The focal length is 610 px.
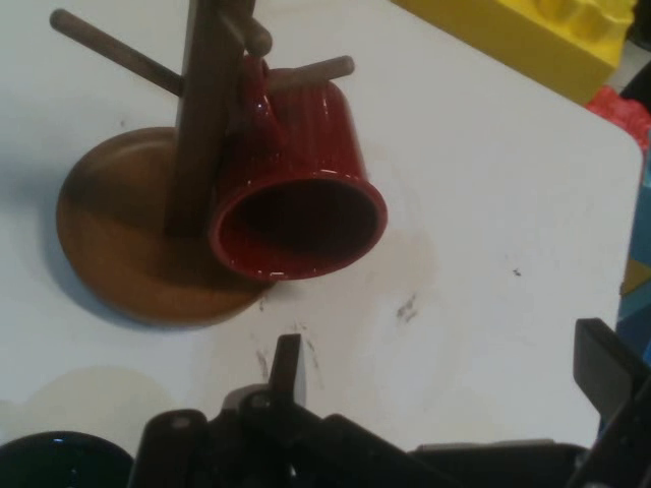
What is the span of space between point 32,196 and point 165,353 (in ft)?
0.439

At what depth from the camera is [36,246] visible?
37.7cm

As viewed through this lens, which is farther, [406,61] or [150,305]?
[406,61]

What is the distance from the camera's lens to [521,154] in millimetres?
548

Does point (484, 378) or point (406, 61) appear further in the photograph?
point (406, 61)

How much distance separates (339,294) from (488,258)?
131 millimetres

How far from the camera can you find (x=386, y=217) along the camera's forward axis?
0.332 meters

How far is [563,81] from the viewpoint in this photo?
892 mm

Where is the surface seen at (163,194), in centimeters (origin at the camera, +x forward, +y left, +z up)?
(40.6, 10.8, 3.2)

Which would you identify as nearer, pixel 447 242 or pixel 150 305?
pixel 150 305

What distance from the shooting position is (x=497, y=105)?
22.56 inches

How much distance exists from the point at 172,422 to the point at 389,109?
445 mm

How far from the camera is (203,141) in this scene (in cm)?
31.8

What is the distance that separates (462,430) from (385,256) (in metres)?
0.130

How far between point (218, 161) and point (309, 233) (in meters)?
0.078

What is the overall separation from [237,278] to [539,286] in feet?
0.778

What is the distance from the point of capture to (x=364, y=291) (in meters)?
0.428

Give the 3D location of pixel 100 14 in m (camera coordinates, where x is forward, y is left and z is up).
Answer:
(0.488, 0.178, 0.180)

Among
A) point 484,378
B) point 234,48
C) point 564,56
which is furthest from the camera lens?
point 564,56

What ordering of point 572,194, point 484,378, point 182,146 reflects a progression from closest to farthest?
point 182,146 < point 484,378 < point 572,194

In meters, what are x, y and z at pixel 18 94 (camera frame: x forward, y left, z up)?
(0.429, 0.212, 0.103)

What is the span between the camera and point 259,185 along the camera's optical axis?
0.976 feet

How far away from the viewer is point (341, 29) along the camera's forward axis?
1.856 ft
